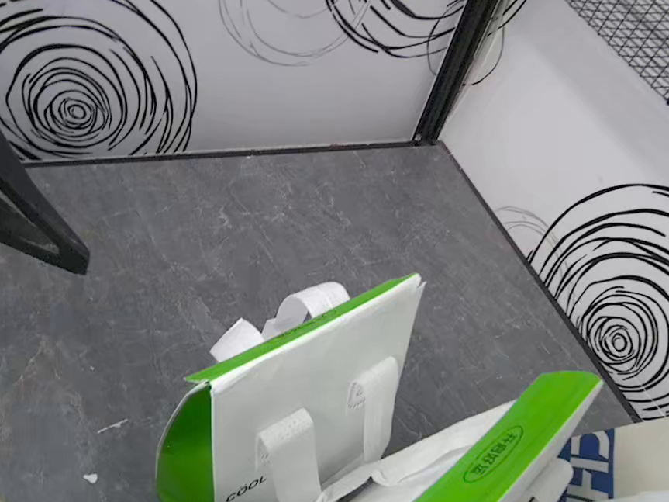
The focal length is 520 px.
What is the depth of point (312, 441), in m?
0.258
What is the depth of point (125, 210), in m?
0.601
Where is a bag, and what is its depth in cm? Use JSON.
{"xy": [281, 418], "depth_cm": 23.9}
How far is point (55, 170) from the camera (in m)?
0.611
